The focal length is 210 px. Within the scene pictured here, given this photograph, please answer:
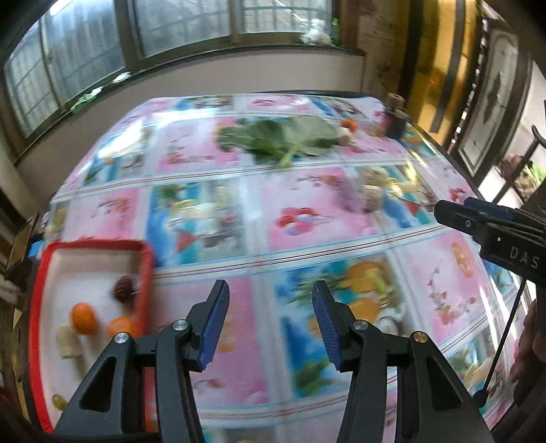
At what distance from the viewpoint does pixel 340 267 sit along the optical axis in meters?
0.20

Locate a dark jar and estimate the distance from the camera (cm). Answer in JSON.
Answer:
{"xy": [396, 119], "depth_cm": 30.9}

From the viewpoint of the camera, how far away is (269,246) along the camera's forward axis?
21.2 centimetres

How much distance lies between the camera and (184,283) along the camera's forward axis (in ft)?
0.63

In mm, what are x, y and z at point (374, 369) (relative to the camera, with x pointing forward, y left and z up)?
(51, -34, -46)

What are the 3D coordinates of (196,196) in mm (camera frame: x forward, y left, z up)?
(253, 95, 43)

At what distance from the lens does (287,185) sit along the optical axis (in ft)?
0.86

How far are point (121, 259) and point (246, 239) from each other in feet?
0.50

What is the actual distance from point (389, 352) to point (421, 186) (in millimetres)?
295

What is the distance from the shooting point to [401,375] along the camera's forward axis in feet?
0.19

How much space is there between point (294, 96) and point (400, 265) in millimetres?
406

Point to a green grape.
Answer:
[60, 402]

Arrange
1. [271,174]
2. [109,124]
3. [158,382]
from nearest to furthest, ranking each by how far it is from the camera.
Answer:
1. [158,382]
2. [271,174]
3. [109,124]

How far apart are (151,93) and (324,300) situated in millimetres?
1254

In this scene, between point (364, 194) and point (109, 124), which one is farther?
point (109, 124)

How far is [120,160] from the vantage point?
0.26 meters

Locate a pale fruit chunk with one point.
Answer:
[68,341]

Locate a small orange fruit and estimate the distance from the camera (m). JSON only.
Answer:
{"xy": [350, 124], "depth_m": 0.330}

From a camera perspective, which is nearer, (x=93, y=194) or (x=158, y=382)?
(x=158, y=382)

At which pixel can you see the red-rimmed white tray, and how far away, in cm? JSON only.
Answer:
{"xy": [147, 273], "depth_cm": 17.1}

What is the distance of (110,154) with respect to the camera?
26.6cm

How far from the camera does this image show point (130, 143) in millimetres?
280
